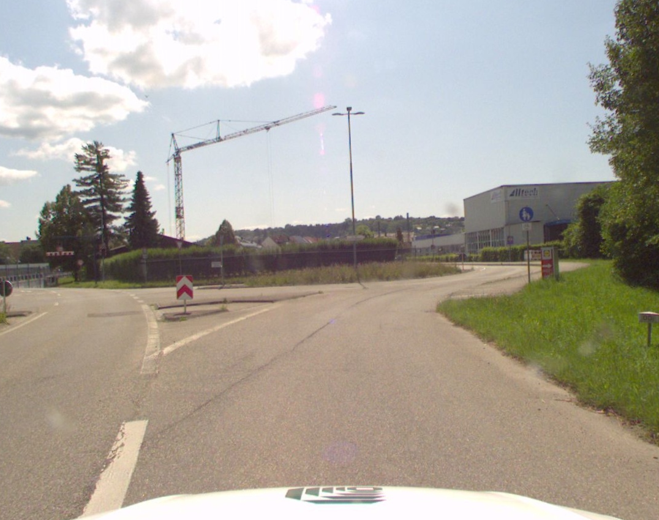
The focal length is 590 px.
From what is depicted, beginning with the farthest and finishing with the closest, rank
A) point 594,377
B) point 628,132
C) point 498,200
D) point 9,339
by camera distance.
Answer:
point 498,200, point 628,132, point 9,339, point 594,377

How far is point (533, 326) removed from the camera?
11851 mm

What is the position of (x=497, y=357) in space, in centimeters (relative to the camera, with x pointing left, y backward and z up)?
(-259, -923, -150)

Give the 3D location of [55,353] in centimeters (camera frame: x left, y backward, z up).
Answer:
(516, -1113, -174)

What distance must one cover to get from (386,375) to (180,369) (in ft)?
10.1

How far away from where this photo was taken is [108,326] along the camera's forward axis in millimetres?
16859

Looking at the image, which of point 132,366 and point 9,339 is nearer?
point 132,366

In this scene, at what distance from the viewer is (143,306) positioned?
24912 millimetres

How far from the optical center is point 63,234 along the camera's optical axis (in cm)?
7592

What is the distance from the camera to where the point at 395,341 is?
11.6 metres

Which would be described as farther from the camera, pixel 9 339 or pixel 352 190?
pixel 352 190

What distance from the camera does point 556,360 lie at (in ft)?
24.8

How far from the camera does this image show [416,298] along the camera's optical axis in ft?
74.9

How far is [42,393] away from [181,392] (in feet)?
6.18

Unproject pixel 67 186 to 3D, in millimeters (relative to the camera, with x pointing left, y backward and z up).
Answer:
(34268, -77210, 9451)

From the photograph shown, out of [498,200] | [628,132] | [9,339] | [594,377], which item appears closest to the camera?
[594,377]

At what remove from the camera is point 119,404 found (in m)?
6.65

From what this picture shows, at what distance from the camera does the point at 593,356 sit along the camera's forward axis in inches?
325

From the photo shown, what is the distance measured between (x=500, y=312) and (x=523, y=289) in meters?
8.53

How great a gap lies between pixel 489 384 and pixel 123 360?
19.5 ft

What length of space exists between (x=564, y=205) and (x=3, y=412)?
74835 millimetres

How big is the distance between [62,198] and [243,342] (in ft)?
237

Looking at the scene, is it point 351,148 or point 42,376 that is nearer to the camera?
point 42,376
